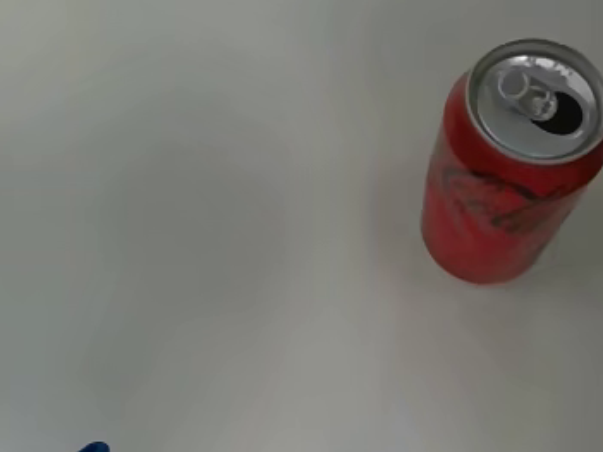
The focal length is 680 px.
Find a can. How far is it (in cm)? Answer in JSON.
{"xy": [517, 145], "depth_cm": 24.4}
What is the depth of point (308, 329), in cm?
34.2
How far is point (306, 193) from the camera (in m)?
0.369
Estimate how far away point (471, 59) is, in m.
0.405
